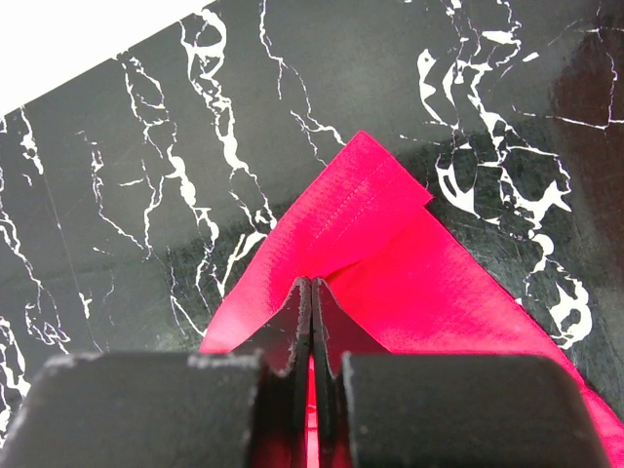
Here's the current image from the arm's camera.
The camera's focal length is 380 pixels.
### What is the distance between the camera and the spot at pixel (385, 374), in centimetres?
3.3 cm

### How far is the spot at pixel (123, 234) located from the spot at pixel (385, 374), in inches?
8.9 in

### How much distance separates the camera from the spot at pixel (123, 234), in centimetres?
22.5 cm

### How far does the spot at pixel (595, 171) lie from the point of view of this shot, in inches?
6.4 in

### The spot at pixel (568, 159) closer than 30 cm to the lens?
yes

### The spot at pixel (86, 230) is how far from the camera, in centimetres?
23.1 cm

